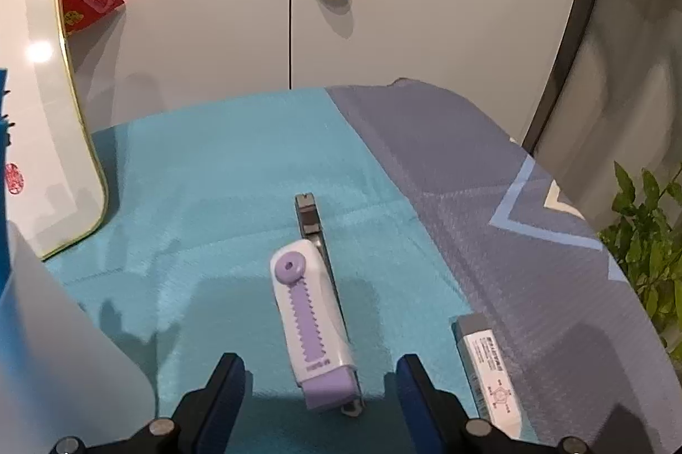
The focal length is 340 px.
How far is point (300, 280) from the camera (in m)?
0.147
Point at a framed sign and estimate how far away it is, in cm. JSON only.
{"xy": [62, 187], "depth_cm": 15.7}
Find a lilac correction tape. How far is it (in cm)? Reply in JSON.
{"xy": [321, 360], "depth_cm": 12.7}
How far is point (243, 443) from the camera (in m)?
0.123
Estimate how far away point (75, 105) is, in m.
0.141
